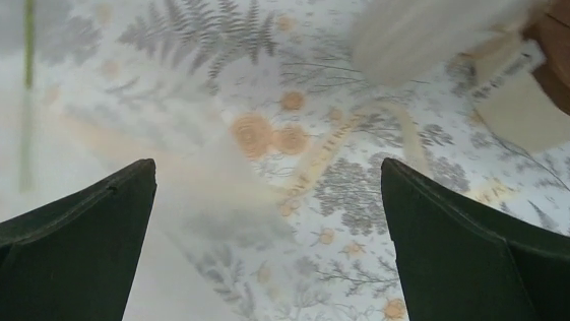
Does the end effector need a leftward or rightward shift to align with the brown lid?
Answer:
right
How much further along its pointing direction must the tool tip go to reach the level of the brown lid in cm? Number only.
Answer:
16.6
